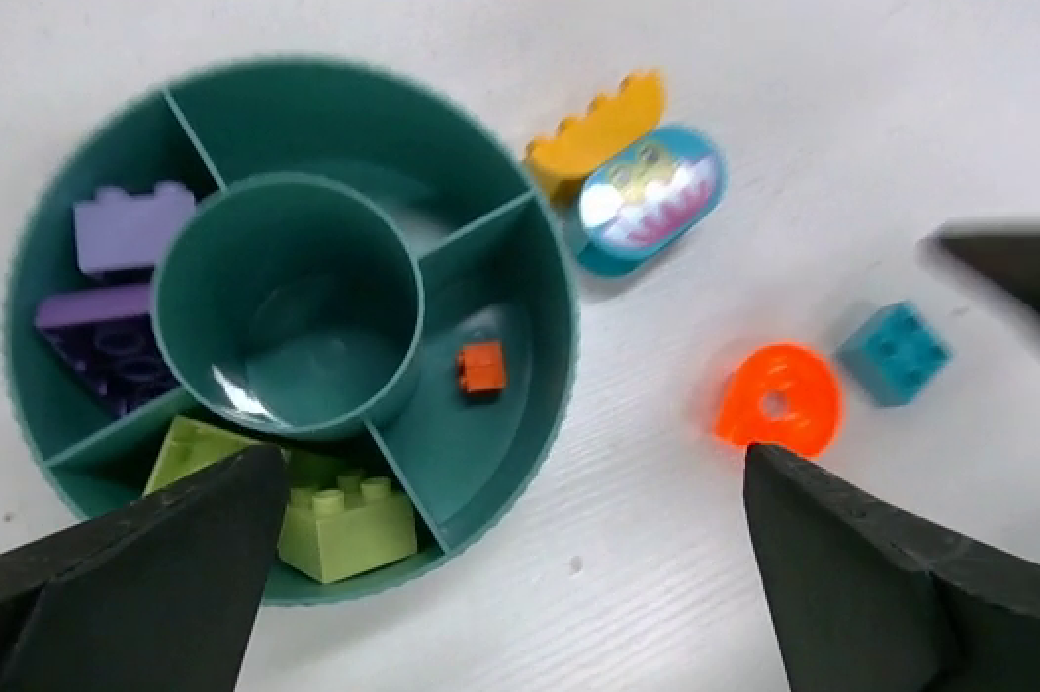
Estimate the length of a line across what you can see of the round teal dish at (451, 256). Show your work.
True size ≈ 15.5 cm
Edges: (41, 204), (550, 440)
Apparent size = sqrt((550 - 41)^2 + (440 - 204)^2) = 561 px
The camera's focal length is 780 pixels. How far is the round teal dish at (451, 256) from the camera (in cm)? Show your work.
Depth = focal length * true size / apparent size = 780 * 15.5 / 561 = 21.6 cm
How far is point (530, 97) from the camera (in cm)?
32.4
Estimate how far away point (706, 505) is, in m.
0.316
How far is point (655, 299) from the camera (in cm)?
32.3
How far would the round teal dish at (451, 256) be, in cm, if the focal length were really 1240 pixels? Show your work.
Depth = focal length * true size / apparent size = 1240 * 15.5 / 561 = 34.3 cm
